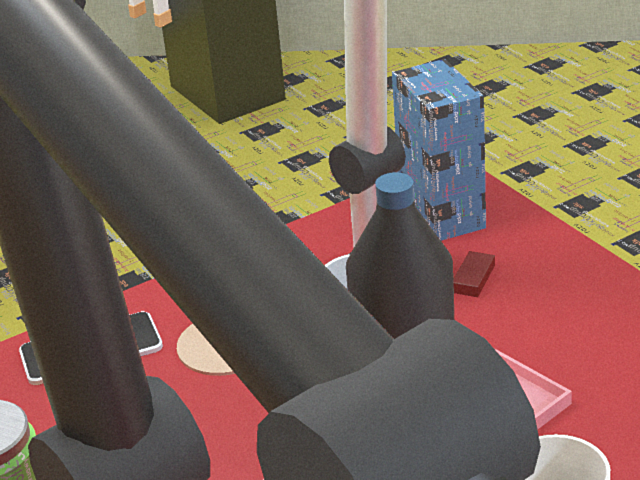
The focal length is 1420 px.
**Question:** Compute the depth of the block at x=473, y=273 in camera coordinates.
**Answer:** 1.52 m.

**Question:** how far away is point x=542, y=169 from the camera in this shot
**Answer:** 3.48 m.

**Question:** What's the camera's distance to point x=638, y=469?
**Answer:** 1.28 m.

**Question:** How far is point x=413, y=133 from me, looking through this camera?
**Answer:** 1.57 m.

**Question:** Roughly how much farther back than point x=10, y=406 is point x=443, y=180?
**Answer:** 0.32 m.

